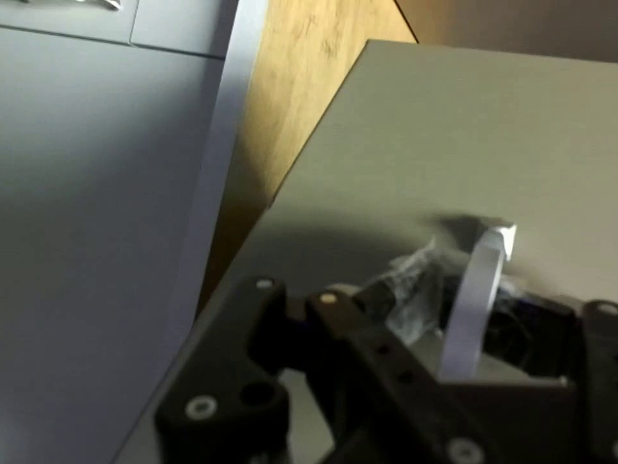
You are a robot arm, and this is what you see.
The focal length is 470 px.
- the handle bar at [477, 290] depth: 13.9 centimeters
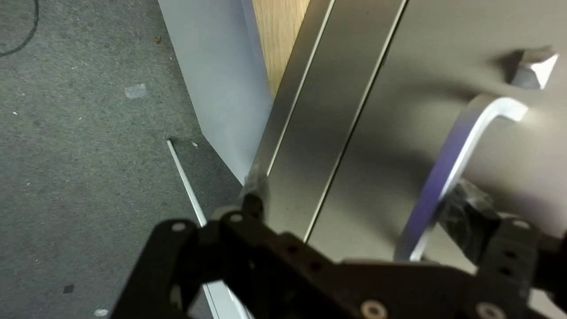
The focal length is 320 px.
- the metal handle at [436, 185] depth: 14.1 centimeters
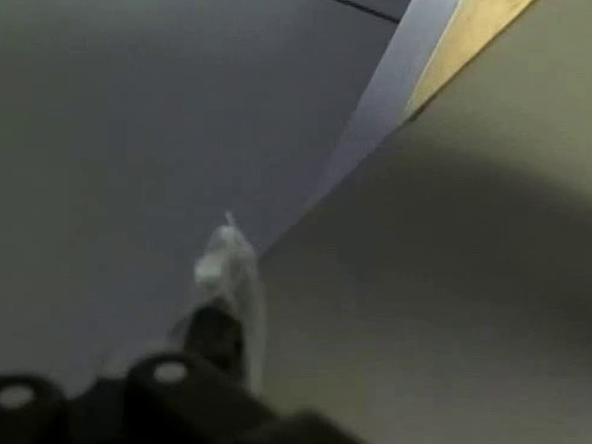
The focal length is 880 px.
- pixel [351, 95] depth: 46.8 centimeters
